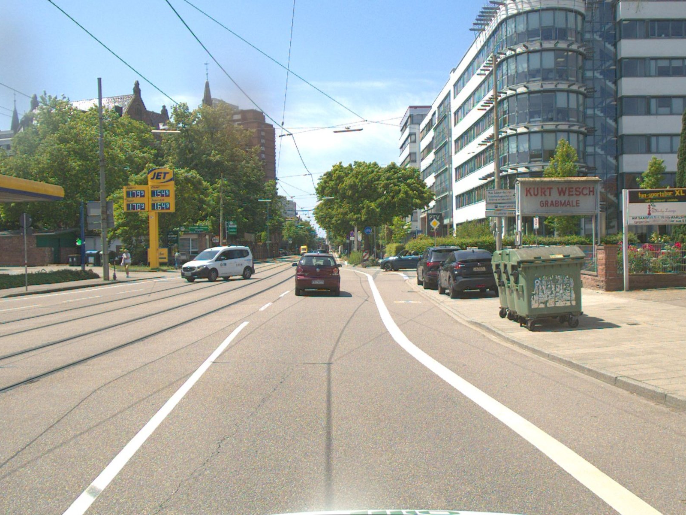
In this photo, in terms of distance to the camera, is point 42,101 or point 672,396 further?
point 42,101

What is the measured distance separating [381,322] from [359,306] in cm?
451

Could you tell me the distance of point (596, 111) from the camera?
58.8m

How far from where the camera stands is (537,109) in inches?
2175

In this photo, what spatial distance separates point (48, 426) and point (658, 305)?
13211mm

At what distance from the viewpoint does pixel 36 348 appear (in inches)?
480

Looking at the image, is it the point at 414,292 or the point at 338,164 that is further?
the point at 338,164

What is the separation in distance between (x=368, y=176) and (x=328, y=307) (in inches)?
1649

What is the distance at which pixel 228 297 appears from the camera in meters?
24.2

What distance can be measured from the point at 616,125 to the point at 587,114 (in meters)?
2.57

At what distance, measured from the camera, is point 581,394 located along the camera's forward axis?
753cm

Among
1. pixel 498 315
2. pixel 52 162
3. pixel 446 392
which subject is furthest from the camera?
pixel 52 162

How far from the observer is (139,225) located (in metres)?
62.2

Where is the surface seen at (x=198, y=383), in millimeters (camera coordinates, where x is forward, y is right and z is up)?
(8401, -1739, -1441)

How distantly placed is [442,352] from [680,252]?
13.7 metres

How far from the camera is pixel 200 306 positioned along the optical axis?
2015 centimetres

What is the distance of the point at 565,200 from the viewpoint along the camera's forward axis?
1370 inches

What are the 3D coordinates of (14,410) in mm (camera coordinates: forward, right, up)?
(7177, -3338, -1486)

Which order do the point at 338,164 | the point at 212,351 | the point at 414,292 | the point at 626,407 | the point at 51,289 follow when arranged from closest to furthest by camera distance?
the point at 626,407 < the point at 212,351 < the point at 414,292 < the point at 51,289 < the point at 338,164

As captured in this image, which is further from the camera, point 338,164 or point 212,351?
point 338,164

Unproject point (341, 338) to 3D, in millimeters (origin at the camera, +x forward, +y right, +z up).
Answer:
(12497, -26, -1398)

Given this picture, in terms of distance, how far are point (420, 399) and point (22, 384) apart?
4994 millimetres

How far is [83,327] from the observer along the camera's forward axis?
50.0 feet
